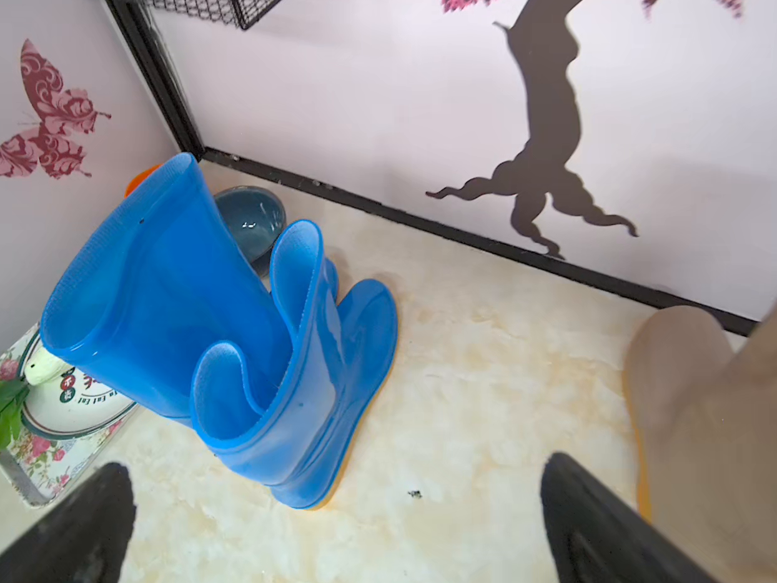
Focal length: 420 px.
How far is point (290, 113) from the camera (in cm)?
63.4
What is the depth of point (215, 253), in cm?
34.1
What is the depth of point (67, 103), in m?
0.59
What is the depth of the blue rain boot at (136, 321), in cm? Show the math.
Actual size ≈ 15.7 cm
Endpoints: (66, 361), (246, 261)
Size in pixels = √((246 - 66)² + (361 - 261)²) = 206 px
Depth = focal length · actual size / size in pixels = 420 · 15.7 / 206 = 32.0 cm
